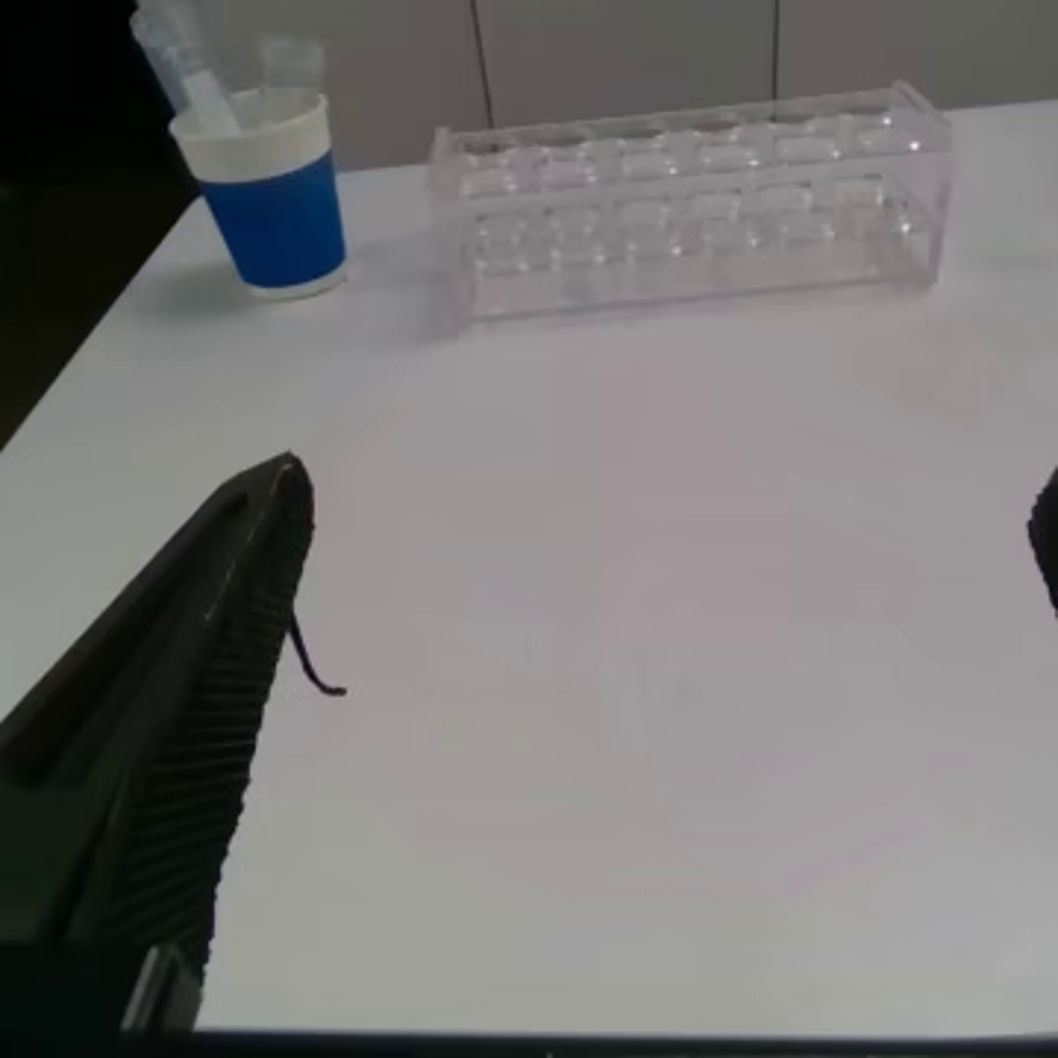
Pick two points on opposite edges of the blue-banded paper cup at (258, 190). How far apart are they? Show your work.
Actual size ≈ 8.6 cm
Edge pixels: (250, 128), (272, 294)
Apparent size = √((272 - 250)² + (294 - 128)²) = 167 px
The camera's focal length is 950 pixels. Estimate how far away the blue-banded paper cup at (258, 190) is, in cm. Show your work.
Distance = focal length · actual size / apparent size = 950 · 8.6 / 167 = 48.9 cm
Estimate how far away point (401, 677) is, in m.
0.300
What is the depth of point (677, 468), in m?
0.368
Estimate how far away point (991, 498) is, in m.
0.340
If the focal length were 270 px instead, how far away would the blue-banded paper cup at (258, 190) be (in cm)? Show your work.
Distance = focal length · actual size / apparent size = 270 · 8.6 / 167 = 13.9 cm
